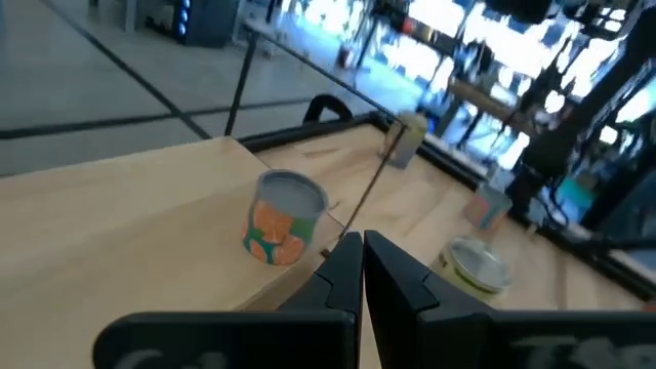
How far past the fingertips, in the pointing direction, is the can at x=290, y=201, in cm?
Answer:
16.4
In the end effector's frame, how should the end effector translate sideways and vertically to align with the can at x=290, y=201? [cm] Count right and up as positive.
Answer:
-4.5, -5.1
